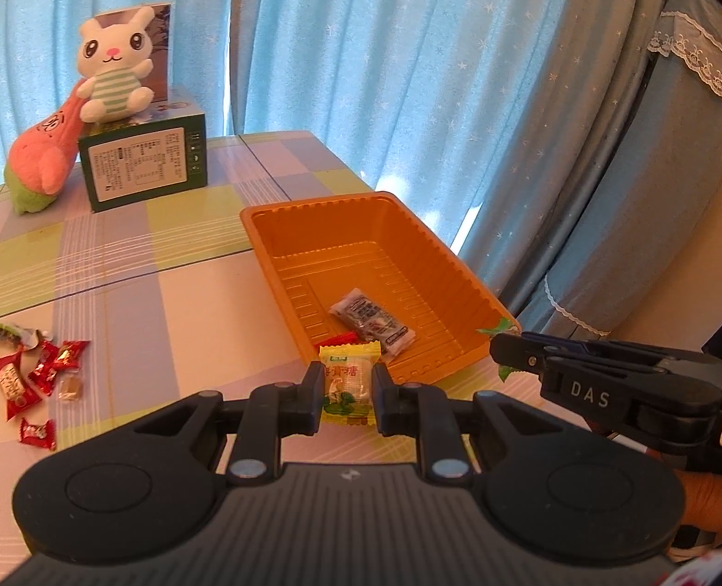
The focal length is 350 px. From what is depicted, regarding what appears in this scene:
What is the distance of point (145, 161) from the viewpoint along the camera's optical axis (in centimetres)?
42.2

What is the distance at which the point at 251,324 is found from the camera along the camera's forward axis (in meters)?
0.35

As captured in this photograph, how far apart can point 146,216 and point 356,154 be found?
60.9 centimetres

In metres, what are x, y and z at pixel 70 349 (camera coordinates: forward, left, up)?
(0.252, 0.288, -0.058)

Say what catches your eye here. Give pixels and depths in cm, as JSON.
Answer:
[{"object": "orange tray", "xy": [456, 263], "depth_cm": 38.8}]

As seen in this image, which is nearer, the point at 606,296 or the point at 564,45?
the point at 564,45

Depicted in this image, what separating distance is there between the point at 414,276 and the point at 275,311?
0.18 metres

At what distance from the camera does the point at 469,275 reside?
1.236 feet

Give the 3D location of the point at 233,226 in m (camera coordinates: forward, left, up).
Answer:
(0.455, 0.178, 0.093)

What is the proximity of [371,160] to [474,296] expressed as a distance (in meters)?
0.67

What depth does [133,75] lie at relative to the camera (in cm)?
35.0

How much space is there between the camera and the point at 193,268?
0.39 meters

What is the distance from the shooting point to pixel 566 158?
971 millimetres

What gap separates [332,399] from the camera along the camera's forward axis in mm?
133

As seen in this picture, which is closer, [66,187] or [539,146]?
[66,187]

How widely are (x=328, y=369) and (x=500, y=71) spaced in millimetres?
964

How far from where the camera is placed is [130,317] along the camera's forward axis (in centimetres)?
31.9

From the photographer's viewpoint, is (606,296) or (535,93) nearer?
(535,93)
